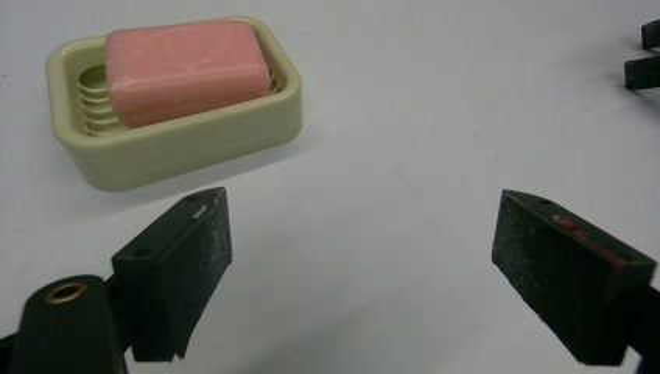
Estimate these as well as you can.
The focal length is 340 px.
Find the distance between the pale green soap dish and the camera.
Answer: 15.9 centimeters.
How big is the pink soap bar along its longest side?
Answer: 7.3 centimeters.
